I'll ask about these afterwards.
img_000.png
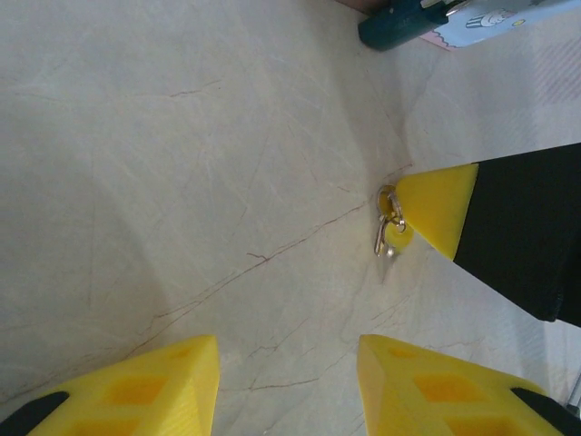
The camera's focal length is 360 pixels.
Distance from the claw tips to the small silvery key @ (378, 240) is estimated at 0.077 meters.
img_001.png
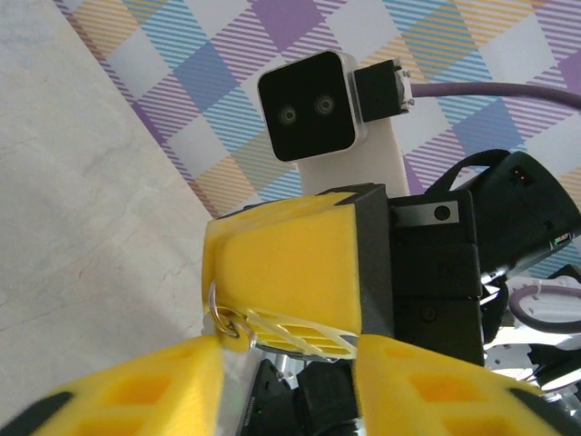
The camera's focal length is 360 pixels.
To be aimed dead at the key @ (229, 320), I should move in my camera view up.
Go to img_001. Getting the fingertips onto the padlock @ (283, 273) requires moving 0.001 meters to the left, 0.024 meters up and 0.002 meters forward.
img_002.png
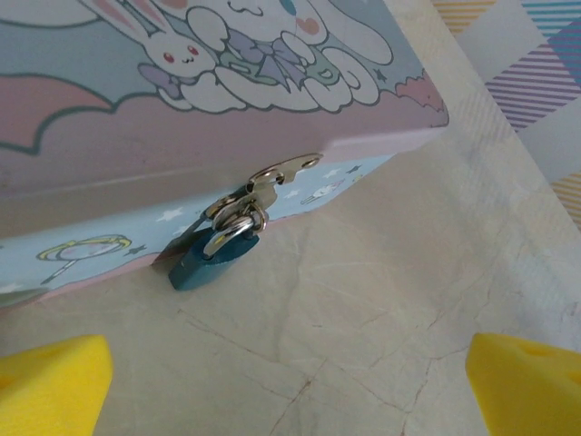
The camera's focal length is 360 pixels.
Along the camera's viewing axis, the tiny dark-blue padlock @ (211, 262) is 0.110 meters out.
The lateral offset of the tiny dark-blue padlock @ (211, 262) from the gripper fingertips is 0.024 meters to the left.
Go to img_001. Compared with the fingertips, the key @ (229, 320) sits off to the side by 0.014 meters to the left.
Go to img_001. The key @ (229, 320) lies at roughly 0.085 meters from the camera.
